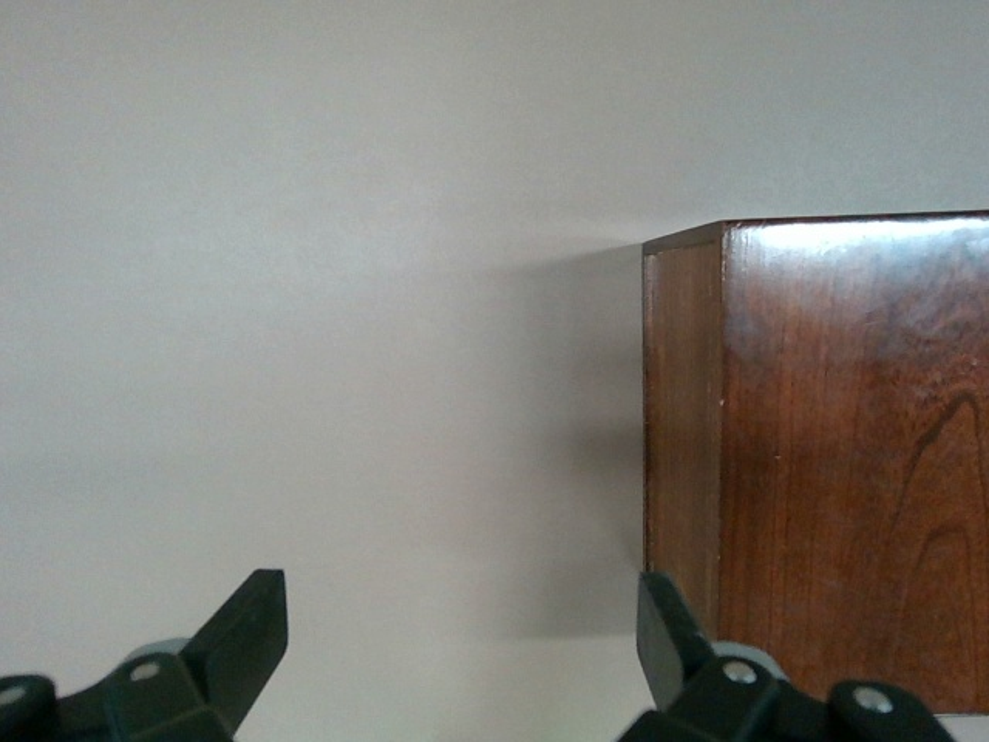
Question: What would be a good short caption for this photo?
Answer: An open black gripper in front of a plain pale wall, with a polished brown wooden piece to the right.

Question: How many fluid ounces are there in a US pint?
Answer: There are 16 US fluid ounces in a US pint.

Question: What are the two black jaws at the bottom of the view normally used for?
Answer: Gripping and picking things up

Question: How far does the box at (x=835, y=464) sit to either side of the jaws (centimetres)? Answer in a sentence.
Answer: For the fingers to line up with the box at (x=835, y=464), the hand should shift 23.0 cm to the right.

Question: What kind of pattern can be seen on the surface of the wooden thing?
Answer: It has a dark wood grain with streaks and curved, arch-like lines.

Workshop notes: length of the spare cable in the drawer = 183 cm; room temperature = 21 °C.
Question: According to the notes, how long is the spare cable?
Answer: 183 cm

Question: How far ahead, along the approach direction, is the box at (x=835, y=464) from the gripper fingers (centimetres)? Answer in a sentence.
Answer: The forward offset of the box at (x=835, y=464) from the gripper's fingertips along the gripper's pointing direction is 22.5 cm.

